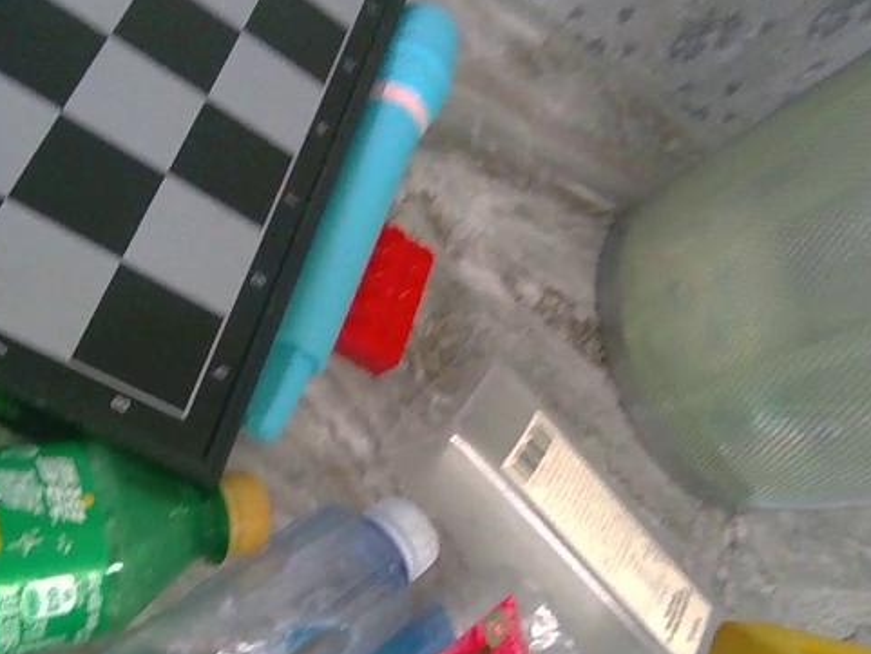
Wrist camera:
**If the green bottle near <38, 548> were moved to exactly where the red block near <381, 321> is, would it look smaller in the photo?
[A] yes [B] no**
A

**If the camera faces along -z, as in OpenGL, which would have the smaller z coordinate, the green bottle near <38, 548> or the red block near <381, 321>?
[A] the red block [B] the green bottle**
A

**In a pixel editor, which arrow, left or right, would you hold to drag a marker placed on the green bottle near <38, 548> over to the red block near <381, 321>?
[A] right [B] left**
A

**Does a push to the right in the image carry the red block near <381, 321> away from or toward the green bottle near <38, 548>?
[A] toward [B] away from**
B

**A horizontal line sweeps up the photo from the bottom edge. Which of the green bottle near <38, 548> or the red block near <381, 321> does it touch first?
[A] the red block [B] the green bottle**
B

